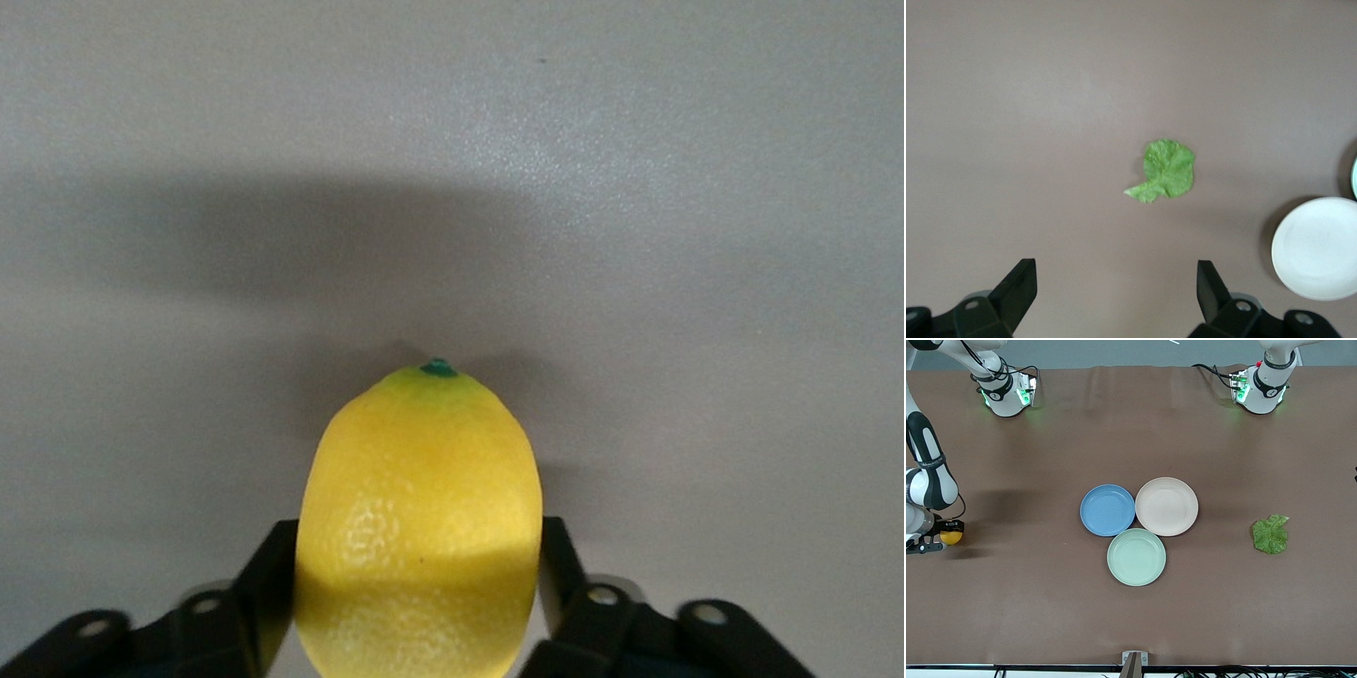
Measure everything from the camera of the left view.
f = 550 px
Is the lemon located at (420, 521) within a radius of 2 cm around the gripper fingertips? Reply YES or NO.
NO
